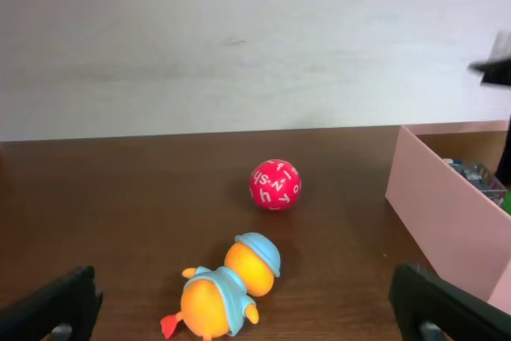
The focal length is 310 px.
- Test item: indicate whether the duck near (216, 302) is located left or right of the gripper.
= left
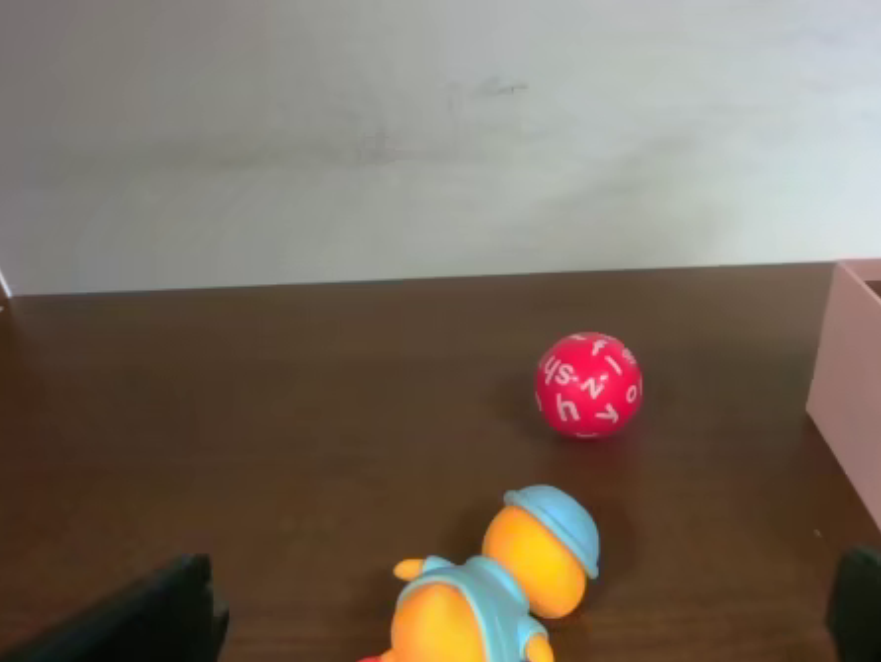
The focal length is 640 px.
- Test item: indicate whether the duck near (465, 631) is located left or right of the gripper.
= left
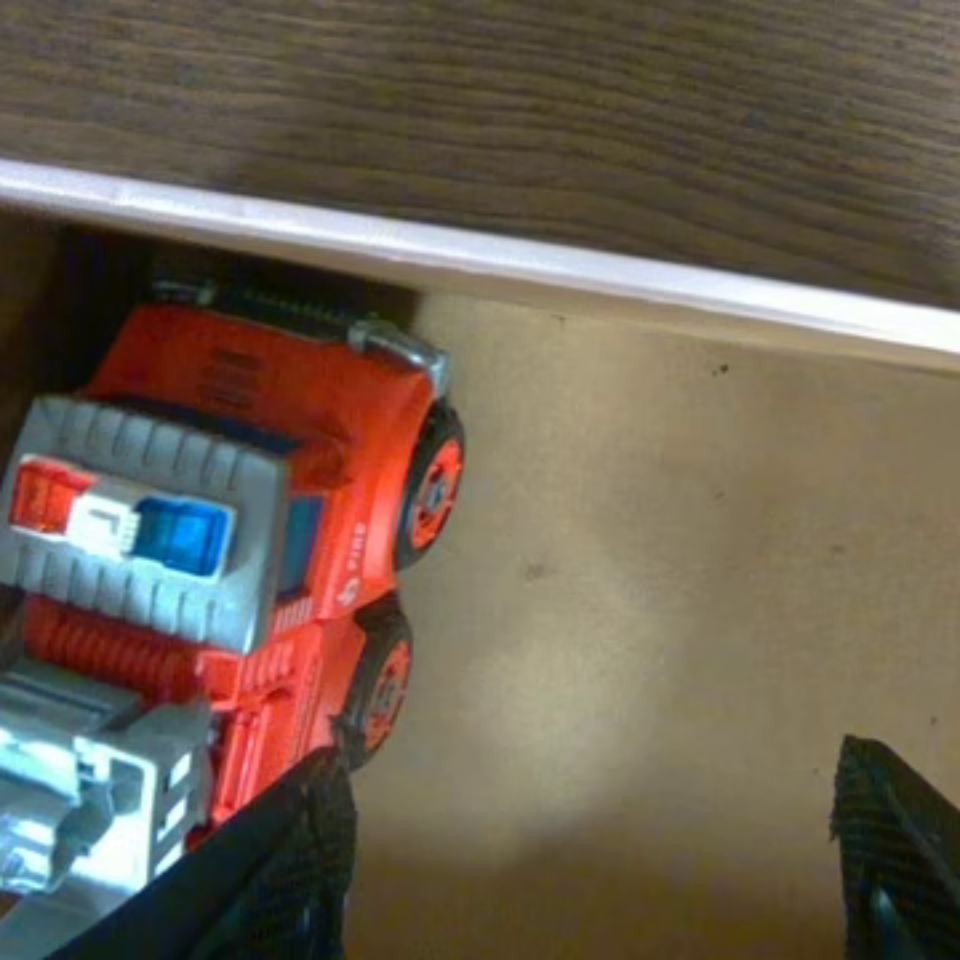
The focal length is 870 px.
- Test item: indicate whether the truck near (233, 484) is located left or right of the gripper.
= left
